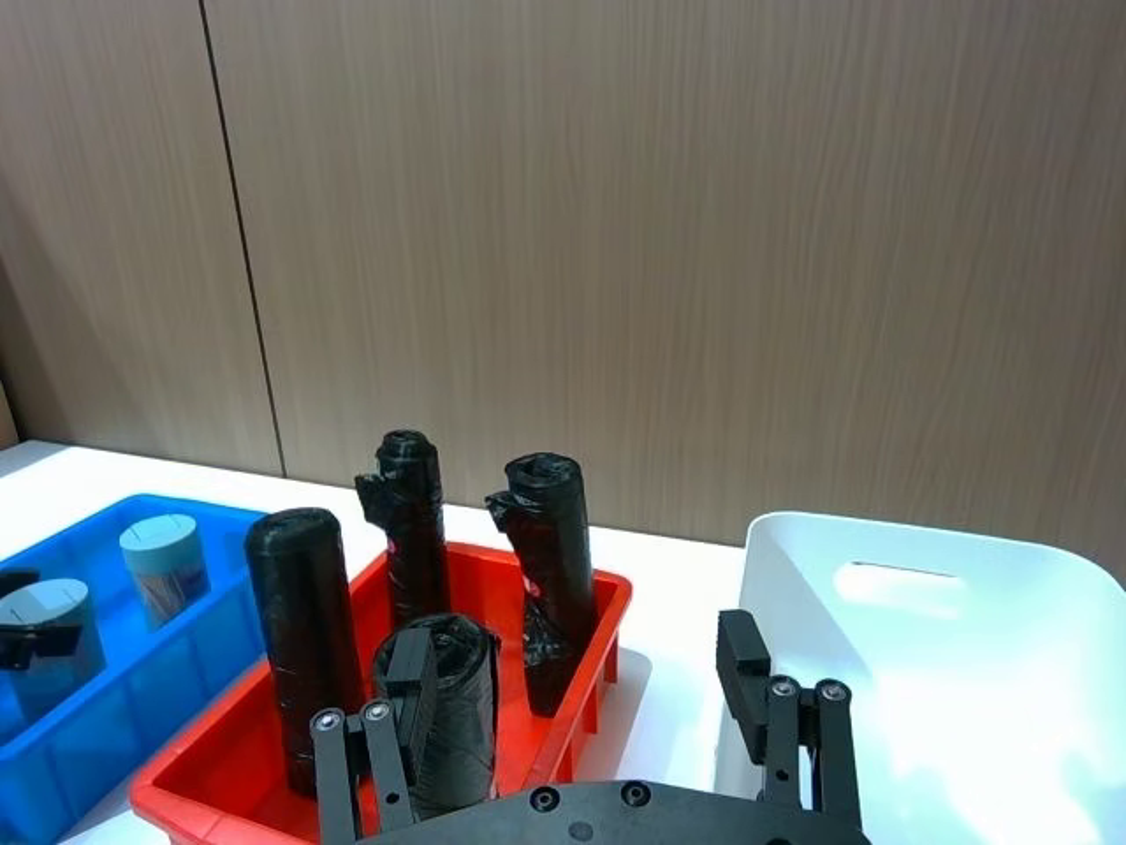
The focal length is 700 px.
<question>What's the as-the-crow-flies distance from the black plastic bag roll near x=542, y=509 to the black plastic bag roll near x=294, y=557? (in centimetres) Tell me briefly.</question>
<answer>Around 13.1 centimetres.</answer>
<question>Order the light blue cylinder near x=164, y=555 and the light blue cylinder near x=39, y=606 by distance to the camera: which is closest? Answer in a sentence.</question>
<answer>It looks like the light blue cylinder near x=39, y=606 is nearer.</answer>
